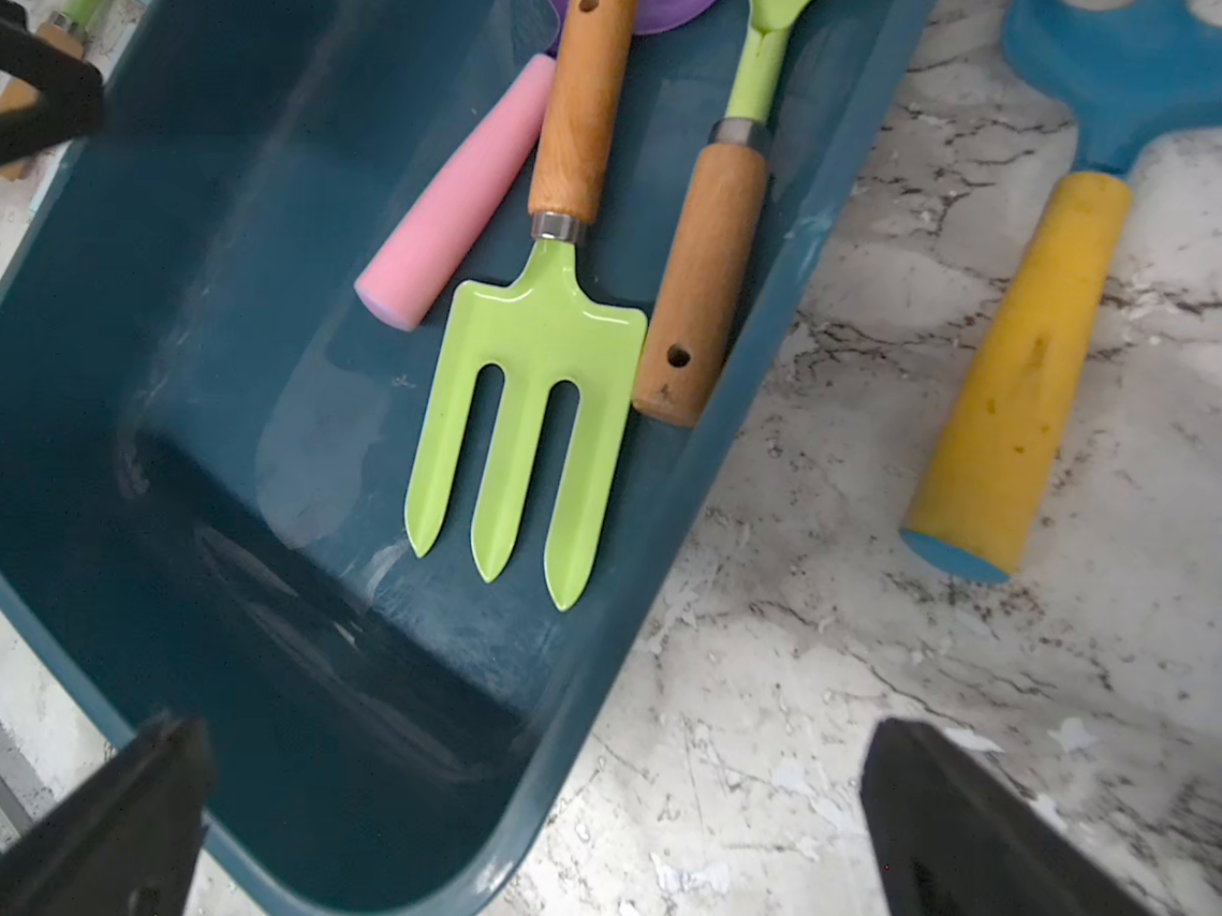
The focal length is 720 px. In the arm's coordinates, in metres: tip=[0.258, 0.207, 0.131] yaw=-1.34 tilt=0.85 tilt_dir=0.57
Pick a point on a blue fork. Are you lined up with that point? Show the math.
Blue fork: pixel (1150, 73)
Spot straight below the gripper: (596, 733)
Error right in the image: about 0.136 m
Error up in the image: about 0.148 m
Image right, in the arm's axes = (cos(yaw), sin(yaw)) = (cos(-1.34), sin(-1.34)) = (0.229, -0.973)
Image up, in the arm's axes = (-sin(yaw), cos(yaw)) = (0.973, 0.229)
Move = error right * image right + error up * image up = 0.136 * (0.229, -0.973) + 0.148 * (0.973, 0.229) = (0.175, -0.098) m
Goal = tip + move = (0.258, 0.207) + (0.175, -0.098) = (0.433, 0.109) m
Length of the move = sqrt(0.175^2 + (-0.098)^2) = 0.201 m
Lined up (within 0.02 m)? 0.201 >= 0.02, so no
